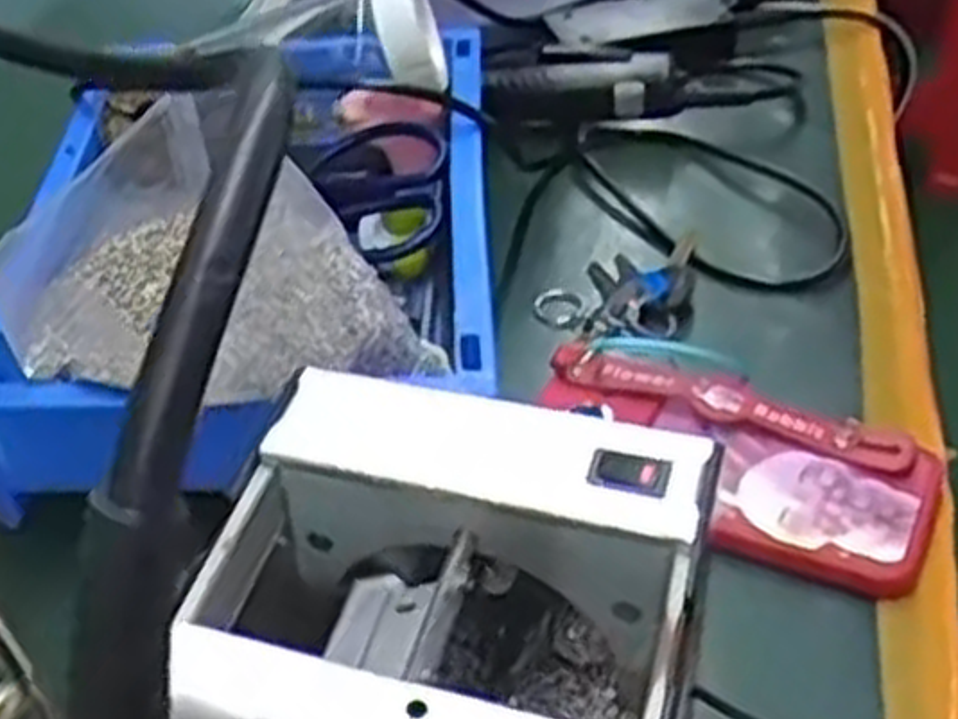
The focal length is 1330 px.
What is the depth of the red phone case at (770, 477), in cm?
54.8
